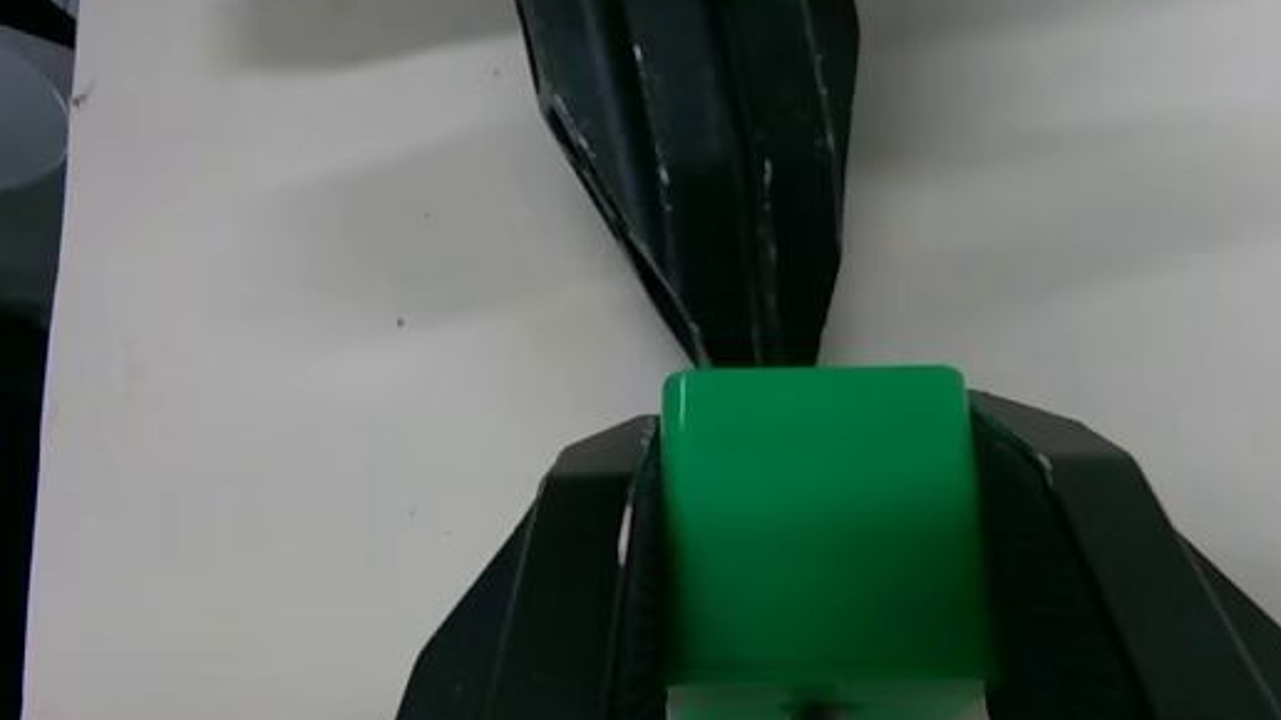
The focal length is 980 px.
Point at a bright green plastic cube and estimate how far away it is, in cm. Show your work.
Position in the image: (822, 485)
Endpoints: (672, 549), (980, 544)
Apparent size = √((980 - 672)² + (549 - 544)²) = 308 px
True size ≈ 2.5 cm
Distance from the camera = focal length × true size / apparent size = 980 × 2.5 / 308 = 8.0 cm
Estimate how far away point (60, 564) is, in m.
0.112
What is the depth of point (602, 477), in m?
0.077
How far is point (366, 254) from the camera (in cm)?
12.5
